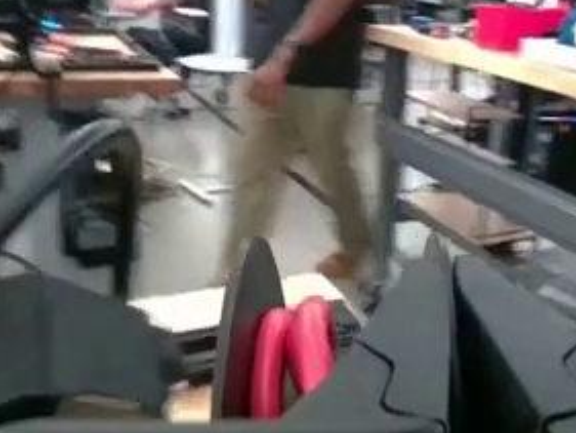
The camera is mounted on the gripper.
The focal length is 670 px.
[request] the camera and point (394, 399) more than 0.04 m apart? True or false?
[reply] true
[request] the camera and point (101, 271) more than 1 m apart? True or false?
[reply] true
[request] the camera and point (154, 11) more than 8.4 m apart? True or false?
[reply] false
